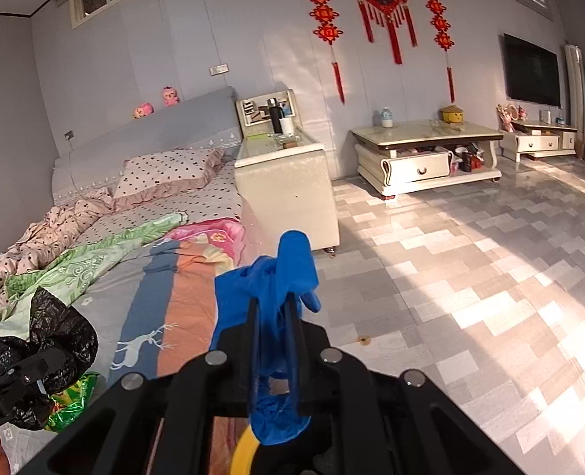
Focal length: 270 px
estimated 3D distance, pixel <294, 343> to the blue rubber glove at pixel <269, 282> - 0.047 meters.
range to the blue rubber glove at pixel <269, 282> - 0.128 meters.
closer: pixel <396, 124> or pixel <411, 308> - Pixel <411, 308>.
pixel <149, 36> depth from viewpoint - 1.656 meters.
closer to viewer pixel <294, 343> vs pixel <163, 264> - Pixel <294, 343>.
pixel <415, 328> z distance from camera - 0.962 meters.
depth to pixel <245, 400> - 0.063 meters.
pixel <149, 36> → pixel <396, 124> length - 2.413 meters.
